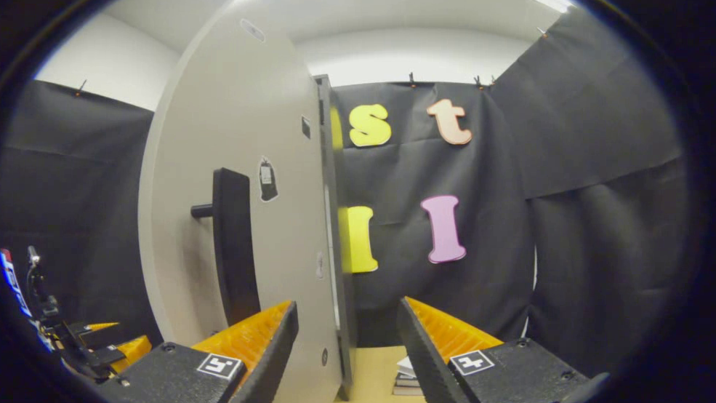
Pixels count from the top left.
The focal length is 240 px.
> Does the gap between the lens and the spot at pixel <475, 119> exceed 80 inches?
nope
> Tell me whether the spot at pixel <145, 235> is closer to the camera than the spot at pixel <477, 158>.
yep
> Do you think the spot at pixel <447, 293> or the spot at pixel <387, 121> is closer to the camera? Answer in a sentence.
That's the spot at pixel <447, 293>.
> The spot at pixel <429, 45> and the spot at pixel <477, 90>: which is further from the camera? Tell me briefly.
Farther: the spot at pixel <429, 45>
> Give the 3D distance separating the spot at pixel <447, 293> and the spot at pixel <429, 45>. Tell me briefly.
66.3 inches
